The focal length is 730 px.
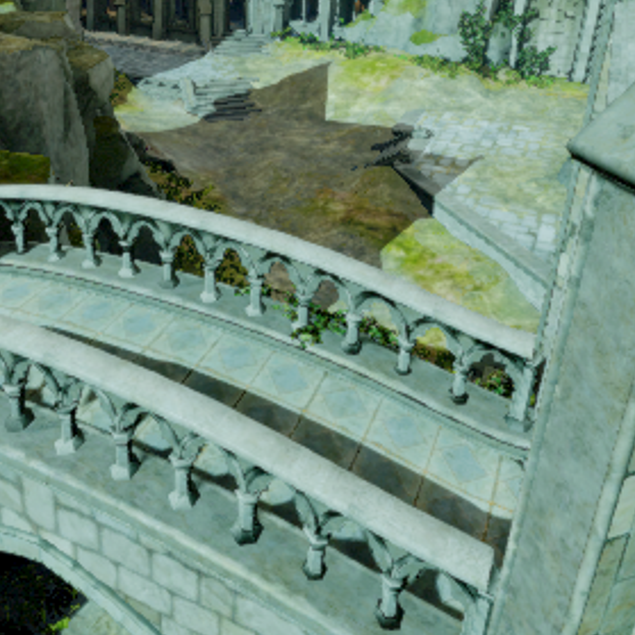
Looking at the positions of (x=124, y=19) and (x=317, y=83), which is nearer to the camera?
(x=317, y=83)

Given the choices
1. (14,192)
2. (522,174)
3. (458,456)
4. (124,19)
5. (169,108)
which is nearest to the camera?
(458,456)

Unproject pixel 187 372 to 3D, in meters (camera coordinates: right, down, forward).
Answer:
(-1.64, 0.62, 9.24)

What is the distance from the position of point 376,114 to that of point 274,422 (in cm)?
2742

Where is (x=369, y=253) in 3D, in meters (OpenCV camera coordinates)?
(1.66, -2.28, 24.85)

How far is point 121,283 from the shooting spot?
1020 centimetres

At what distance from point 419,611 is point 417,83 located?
31936 millimetres

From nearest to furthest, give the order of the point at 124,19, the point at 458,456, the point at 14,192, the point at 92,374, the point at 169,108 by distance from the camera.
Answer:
the point at 92,374, the point at 458,456, the point at 14,192, the point at 169,108, the point at 124,19

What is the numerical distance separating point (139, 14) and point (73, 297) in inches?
1470

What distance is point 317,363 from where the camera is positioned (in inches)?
380

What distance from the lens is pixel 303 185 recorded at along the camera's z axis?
2879 centimetres

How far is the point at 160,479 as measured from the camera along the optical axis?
24.6ft

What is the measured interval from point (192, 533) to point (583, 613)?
3.48 m

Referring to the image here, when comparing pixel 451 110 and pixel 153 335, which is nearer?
pixel 153 335

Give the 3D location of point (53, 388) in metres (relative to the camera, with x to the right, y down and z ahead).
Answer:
(-2.66, 0.67, 7.32)

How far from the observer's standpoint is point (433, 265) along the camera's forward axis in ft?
79.7

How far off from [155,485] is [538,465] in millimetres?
3935

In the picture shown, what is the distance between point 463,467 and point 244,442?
3.42 metres

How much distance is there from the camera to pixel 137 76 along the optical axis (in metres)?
36.3

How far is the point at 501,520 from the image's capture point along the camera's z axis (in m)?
8.57

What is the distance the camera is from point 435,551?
629cm

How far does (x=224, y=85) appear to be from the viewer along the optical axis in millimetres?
35911
